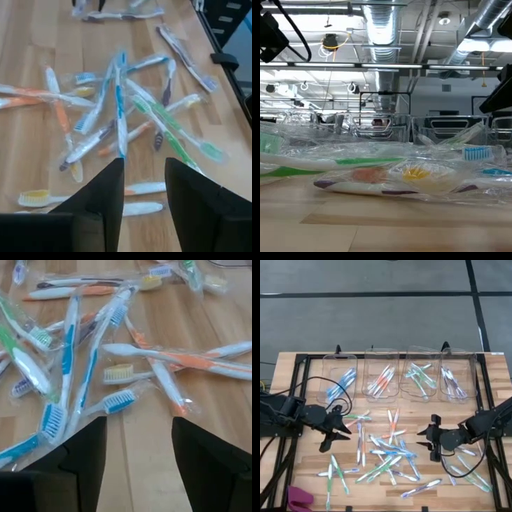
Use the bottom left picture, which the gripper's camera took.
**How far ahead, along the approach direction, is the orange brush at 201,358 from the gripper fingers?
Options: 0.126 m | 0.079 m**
0.126 m

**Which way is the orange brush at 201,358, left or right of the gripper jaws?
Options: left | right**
right

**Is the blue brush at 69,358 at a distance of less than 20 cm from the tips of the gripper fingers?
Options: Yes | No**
Yes

